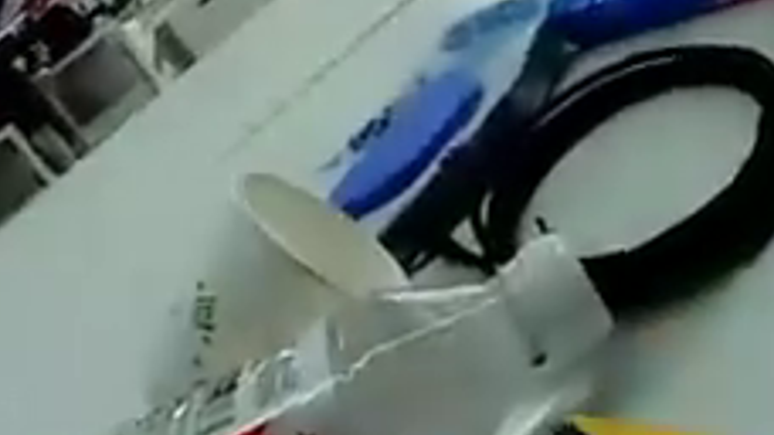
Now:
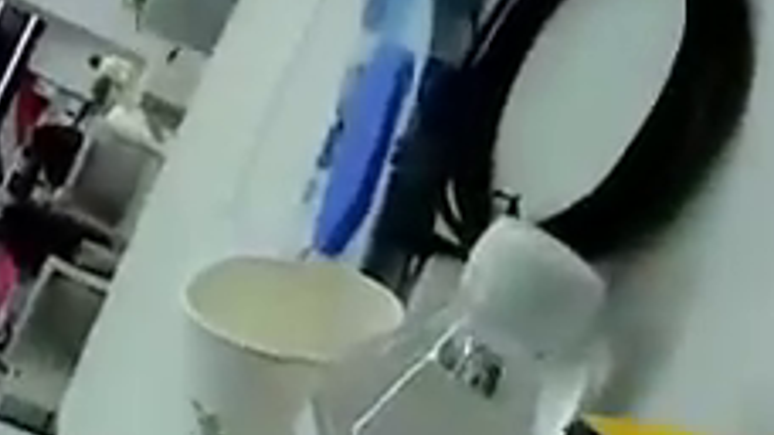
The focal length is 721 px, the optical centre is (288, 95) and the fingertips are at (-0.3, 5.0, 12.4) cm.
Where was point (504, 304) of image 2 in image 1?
[533, 301]
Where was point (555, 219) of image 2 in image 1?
[586, 259]
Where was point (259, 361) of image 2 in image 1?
[288, 267]
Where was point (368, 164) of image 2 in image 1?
[410, 160]
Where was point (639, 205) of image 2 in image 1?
[662, 278]
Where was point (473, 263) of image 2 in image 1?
[517, 260]
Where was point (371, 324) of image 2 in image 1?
[384, 281]
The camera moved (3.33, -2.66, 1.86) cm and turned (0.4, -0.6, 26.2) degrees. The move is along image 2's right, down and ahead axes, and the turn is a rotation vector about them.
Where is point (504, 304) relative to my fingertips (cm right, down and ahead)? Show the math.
Match in image 1: (533, 301)
Lens distortion: large, but it has little effect on this depth
With the camera's turn undone = (533, 301) rotated by (-0.4, 0.6, -26.2) degrees = (609, 175)
Disparity in y = 175 − 304 = -129 px
Pixels from centre = 175 − 95 = 80 px
Depth = (focal length × move down − pixels from centre × move ahead) ÷ disparity = (721 × (-2.66) − 80 × 1.86) ÷ (-129) = (-1917.86 − 148.8) ÷ (-129) = -2066.66 ÷ (-129) = 16.0 cm
Right of the camera ≈ 5.1 cm
Down from the camera ≈ 4.9 cm
Offset = (right, down, depth) − fingertips = (5.1, 4.9, 16.0) − (-0.3, 5.0, 12.4) = (5.4, -0.1, 3.6) cm
Between the fingers? no
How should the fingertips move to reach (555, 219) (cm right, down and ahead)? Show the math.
Match in image 1: (586, 259)
Lens distortion: large, but it has little effect on this depth
With the camera's turn undone = (586, 259) rotated by (-0.4, 0.6, -26.2) degrees = (638, 114)
Disparity in y = 114 − 219 = -105 px
Pixels from centre = 114 − 95 = 19 px
Depth = (focal length × move down − pixels from centre × move ahead) ÷ disparity = (721 × (-2.66) − 19 × 1.86) ÷ (-105) = (-1917.86 − 35.34) ÷ (-105) = -1953.2 ÷ (-105) = 18.6 cm
Right of the camera ≈ 7.4 cm
Down from the camera ≈ 3.4 cm
Offset = (right, down, depth) − fingertips = (7.4, 3.4, 18.6) − (-0.3, 5.0, 12.4) = (7.7, -1.6, 6.2) cm
Between the fingers? no
